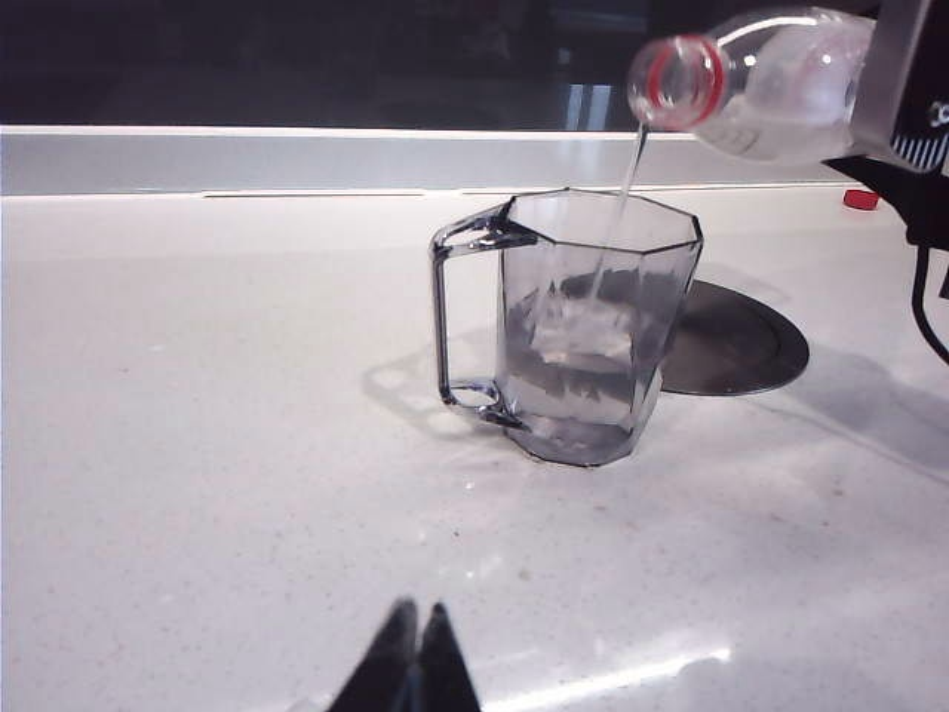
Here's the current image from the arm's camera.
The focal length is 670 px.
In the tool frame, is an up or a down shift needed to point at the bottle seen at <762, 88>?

up

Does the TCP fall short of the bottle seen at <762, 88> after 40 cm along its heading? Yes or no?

no

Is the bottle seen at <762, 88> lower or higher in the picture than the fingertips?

higher

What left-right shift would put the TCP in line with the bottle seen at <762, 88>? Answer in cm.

right by 11.0

